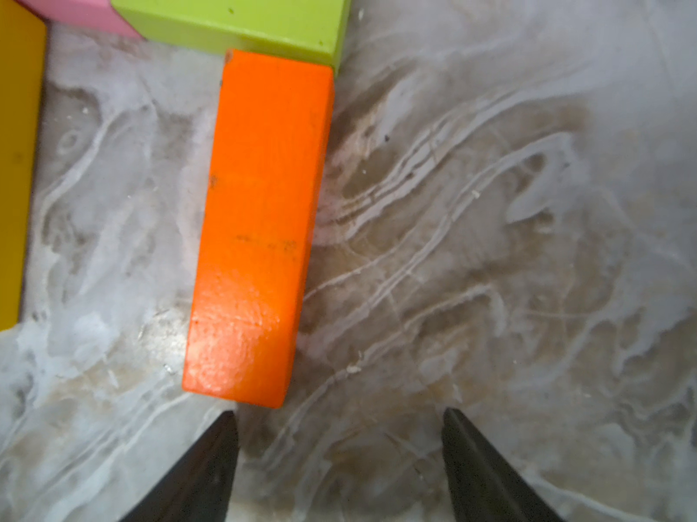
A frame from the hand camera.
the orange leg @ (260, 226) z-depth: 79 millimeters
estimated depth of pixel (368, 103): 90 millimeters
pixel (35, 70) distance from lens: 85 millimeters
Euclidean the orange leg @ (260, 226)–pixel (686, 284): 133 millimeters
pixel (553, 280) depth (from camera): 95 millimeters
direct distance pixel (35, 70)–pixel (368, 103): 100 millimeters
